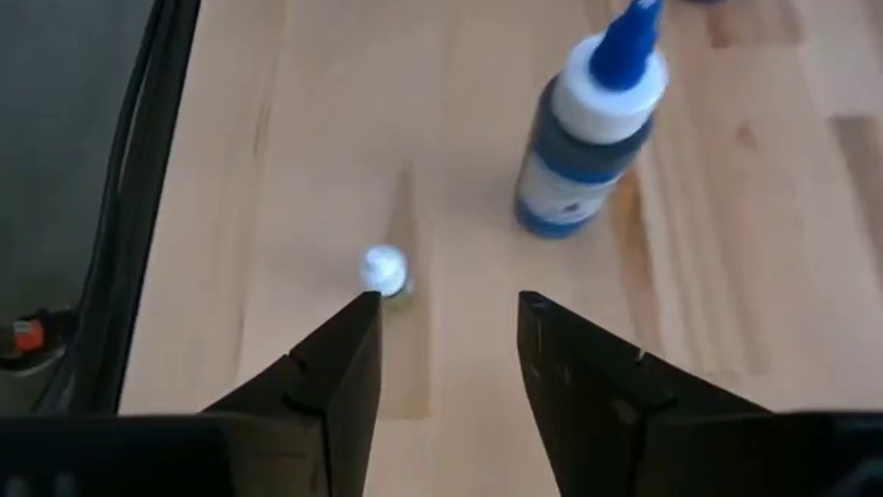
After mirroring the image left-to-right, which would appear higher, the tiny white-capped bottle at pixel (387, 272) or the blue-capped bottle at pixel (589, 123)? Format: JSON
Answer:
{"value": "the blue-capped bottle"}
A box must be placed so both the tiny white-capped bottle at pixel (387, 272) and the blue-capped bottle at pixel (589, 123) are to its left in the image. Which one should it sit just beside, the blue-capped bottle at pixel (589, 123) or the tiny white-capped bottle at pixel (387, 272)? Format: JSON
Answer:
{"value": "the blue-capped bottle"}
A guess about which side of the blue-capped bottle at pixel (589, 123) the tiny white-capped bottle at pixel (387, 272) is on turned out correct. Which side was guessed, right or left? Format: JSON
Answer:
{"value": "left"}
